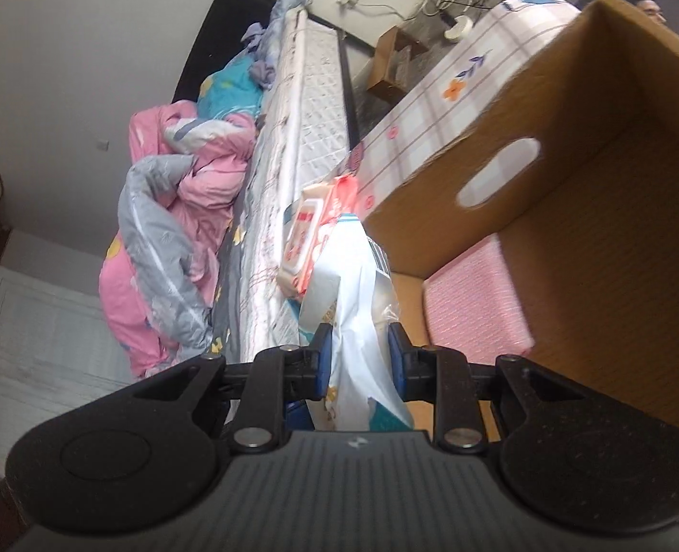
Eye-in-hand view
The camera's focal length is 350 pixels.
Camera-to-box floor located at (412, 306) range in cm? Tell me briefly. Approximately 30.4 centimetres.
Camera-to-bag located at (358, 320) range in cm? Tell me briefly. Approximately 13.0 centimetres.
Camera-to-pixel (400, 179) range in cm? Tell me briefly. Approximately 42.4 centimetres.
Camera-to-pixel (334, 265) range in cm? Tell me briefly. Approximately 14.0 centimetres.
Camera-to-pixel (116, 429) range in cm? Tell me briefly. Approximately 5.3 centimetres.
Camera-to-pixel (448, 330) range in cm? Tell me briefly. Approximately 27.2 centimetres.
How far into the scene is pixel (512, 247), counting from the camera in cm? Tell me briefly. About 26.5 centimetres.
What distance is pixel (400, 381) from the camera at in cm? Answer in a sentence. I'd estimate 9.8 centimetres.
